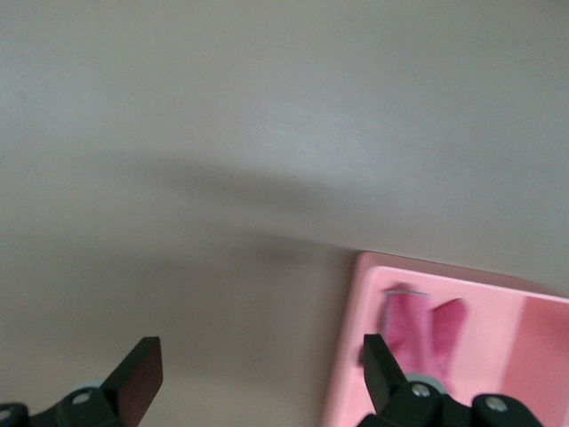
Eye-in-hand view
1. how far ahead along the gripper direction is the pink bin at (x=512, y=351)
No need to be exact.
about 27 cm
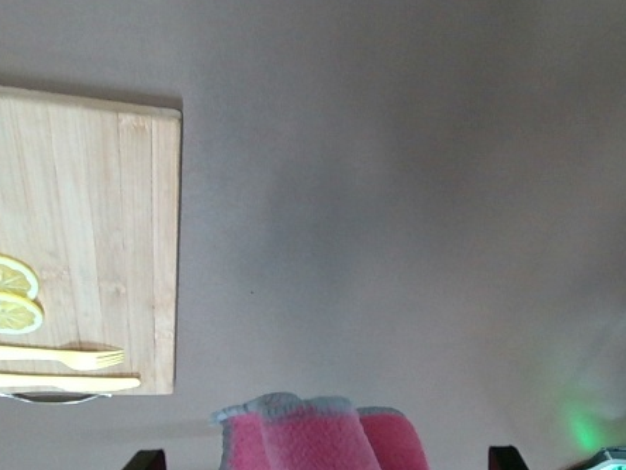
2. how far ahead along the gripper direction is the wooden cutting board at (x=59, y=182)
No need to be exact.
about 26 cm
